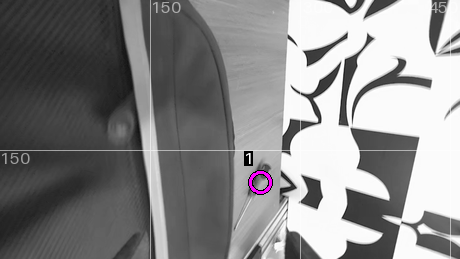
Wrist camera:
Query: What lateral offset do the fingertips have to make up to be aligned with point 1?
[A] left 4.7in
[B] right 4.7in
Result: B
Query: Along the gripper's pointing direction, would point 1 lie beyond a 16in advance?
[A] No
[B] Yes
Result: A
